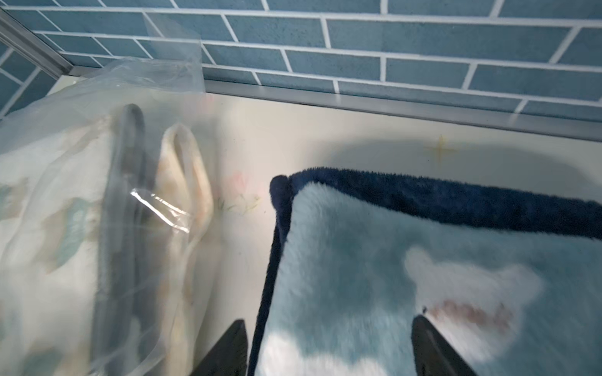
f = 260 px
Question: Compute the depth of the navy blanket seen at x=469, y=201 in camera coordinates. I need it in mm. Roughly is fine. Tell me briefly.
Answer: Estimated at 178 millimetres.

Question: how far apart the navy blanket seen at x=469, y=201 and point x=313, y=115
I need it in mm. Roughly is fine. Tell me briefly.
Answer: Estimated: 217 millimetres.

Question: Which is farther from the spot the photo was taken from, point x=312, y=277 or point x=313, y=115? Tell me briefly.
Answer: point x=313, y=115

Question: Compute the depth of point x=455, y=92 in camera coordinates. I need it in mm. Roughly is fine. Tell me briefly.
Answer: Roughly 266 millimetres from the viewpoint.

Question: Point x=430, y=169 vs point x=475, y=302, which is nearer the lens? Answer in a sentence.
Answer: That's point x=475, y=302.

